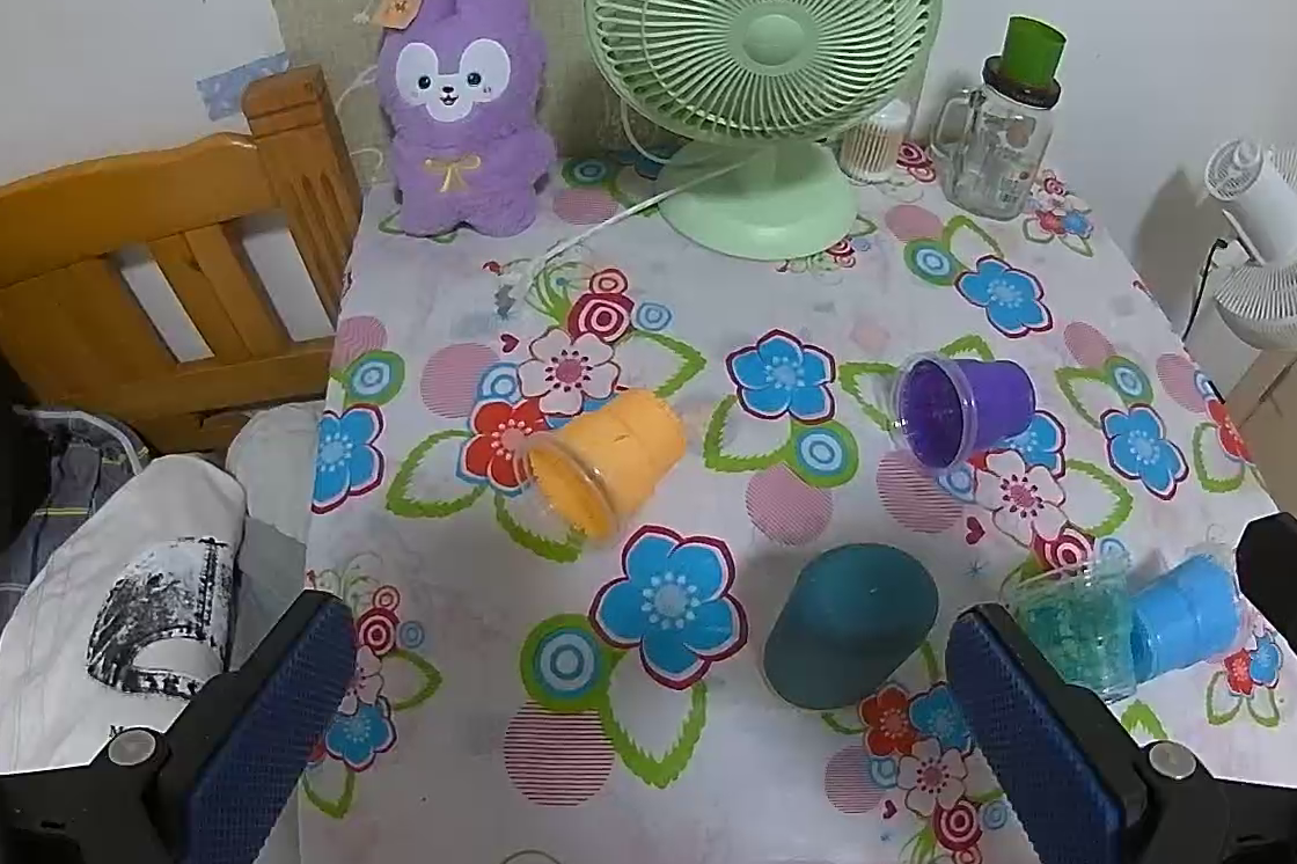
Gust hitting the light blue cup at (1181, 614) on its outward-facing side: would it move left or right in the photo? left
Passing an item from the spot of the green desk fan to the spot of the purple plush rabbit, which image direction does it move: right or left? left
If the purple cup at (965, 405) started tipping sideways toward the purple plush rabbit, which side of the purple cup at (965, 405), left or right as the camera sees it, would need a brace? left
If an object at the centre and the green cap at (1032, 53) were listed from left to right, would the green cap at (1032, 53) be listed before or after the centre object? after
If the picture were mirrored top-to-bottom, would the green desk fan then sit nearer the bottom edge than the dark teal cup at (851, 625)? yes
